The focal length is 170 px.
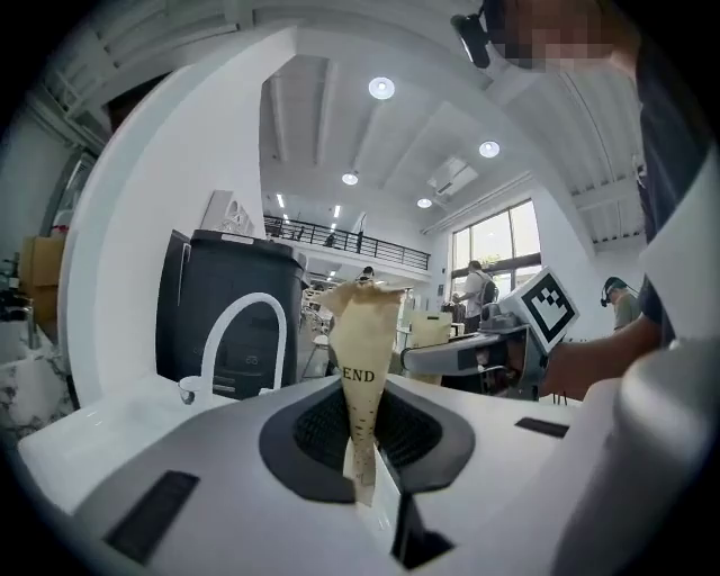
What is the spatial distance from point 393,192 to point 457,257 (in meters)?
3.399

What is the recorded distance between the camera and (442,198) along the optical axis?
5.316 metres

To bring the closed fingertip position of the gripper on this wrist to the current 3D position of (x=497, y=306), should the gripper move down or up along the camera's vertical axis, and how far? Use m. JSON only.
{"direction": "up", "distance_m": 0.033}

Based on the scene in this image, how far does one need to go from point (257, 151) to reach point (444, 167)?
4.750m

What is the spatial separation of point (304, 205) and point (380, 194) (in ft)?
9.583

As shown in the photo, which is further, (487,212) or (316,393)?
(487,212)

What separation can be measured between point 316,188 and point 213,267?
6.176 meters

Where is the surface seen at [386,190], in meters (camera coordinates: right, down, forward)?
(1.037, -3.692, 5.757)

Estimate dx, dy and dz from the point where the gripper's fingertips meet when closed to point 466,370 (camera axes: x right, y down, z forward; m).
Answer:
(0.096, 0.025, 0.030)

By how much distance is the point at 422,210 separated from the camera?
643.2 centimetres

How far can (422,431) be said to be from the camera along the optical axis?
2.24 inches

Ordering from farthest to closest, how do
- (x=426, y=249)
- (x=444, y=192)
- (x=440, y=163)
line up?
(x=426, y=249)
(x=444, y=192)
(x=440, y=163)

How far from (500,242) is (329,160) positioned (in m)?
6.047

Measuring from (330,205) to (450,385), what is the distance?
21.893 feet

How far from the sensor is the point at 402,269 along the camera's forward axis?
6.582 metres

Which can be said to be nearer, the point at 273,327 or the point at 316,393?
the point at 316,393

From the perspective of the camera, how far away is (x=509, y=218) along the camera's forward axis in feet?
12.487

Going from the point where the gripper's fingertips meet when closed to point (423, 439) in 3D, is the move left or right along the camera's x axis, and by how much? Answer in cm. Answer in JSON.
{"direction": "right", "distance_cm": 2.0}

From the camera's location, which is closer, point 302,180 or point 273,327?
point 273,327

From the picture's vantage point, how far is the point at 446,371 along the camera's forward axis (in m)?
0.150

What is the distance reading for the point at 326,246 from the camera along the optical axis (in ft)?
19.709

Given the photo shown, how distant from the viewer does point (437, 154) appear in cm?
383.2

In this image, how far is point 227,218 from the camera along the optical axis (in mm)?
562

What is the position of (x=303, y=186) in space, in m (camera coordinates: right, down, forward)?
(-1.987, -3.732, 5.406)

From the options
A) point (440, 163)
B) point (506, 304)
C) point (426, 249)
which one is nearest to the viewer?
point (506, 304)

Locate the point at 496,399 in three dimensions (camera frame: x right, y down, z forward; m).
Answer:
(0.061, 0.049, 0.055)

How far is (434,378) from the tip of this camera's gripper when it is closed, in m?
0.107
